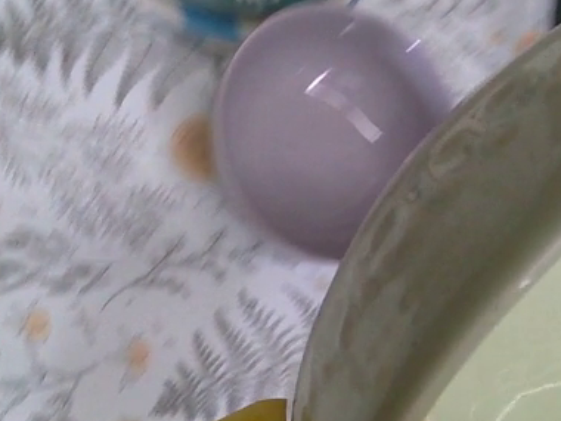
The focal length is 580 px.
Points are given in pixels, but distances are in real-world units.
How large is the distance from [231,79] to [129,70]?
7.2 centimetres

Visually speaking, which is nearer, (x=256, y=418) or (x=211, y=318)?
(x=256, y=418)

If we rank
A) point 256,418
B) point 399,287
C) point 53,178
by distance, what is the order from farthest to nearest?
point 53,178
point 256,418
point 399,287

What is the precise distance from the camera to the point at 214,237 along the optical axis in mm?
364

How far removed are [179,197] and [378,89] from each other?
5.94 inches

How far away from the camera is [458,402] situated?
122 mm

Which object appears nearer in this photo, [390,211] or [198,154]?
[390,211]

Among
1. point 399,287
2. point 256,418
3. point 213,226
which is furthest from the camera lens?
point 213,226

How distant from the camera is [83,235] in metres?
0.339

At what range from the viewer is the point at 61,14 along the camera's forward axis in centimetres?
34.8

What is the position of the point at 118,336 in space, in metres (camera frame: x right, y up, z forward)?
(-0.094, -0.073, 0.339)

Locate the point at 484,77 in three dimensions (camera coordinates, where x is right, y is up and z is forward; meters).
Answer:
(0.162, 0.105, 0.448)

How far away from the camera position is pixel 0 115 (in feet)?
1.086

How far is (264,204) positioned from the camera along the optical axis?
0.372 metres

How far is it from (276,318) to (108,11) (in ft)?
0.712

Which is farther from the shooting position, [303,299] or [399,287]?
[303,299]

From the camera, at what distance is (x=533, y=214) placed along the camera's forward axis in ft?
0.172

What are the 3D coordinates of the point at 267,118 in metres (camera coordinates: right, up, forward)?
(-0.008, 0.060, 0.383)

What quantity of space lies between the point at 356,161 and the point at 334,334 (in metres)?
0.336

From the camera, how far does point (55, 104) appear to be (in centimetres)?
34.1

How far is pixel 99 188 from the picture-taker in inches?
13.57

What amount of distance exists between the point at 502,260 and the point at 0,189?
1.071ft
